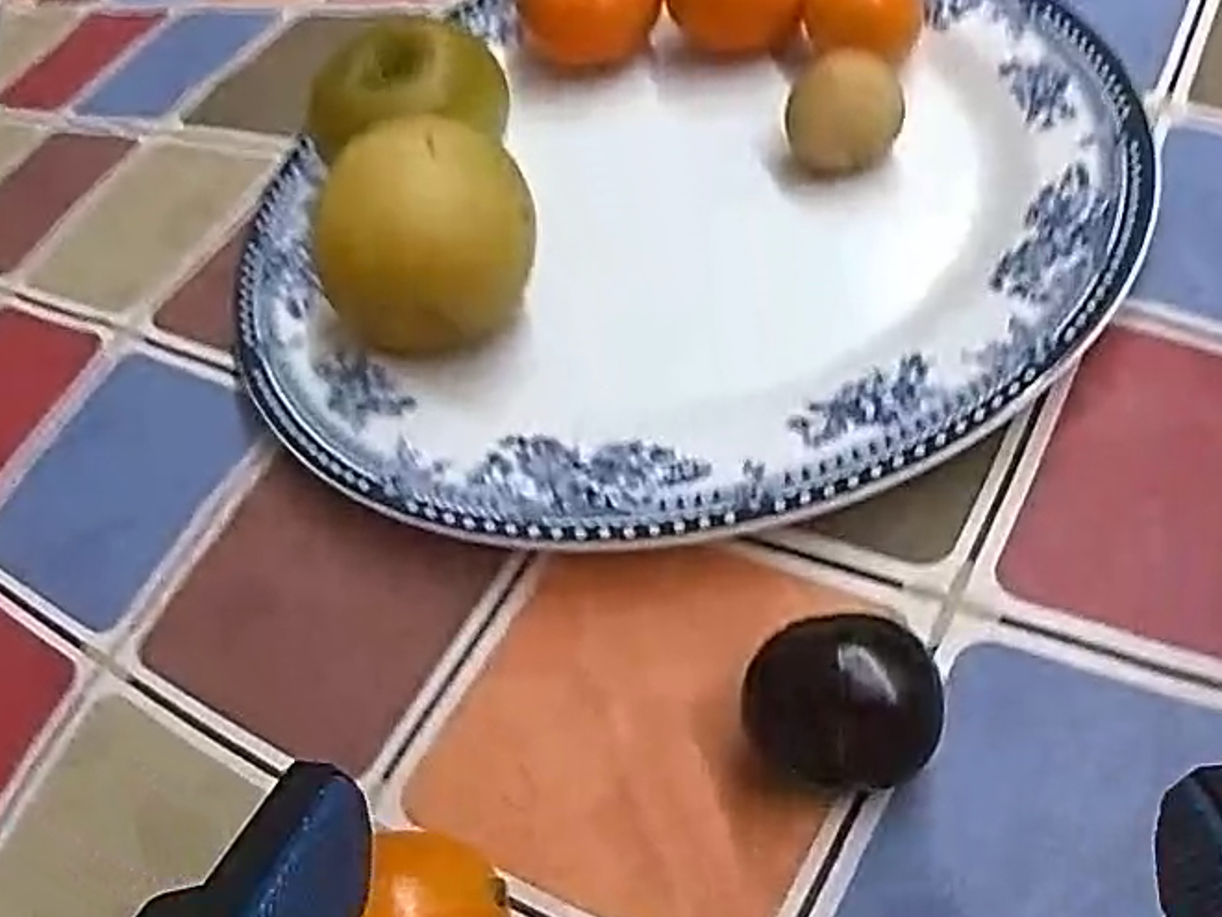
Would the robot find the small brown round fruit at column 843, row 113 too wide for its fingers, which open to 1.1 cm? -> yes
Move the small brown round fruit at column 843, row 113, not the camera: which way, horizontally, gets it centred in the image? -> left
